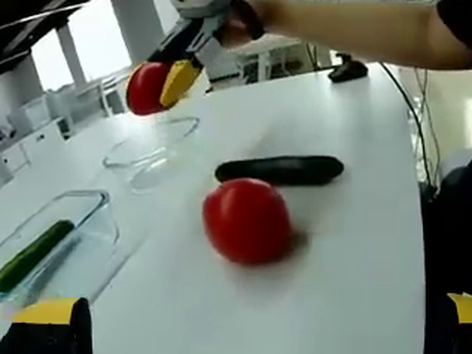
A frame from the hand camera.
1. A person stands in front of the camera, facing it. Which of their hands, left or right, is farther from the dark cucumber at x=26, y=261?
left
2. Knock the red tomato at x=247, y=225 into the dark cucumber: which way does the dark cucumber go on camera, left or right?
left
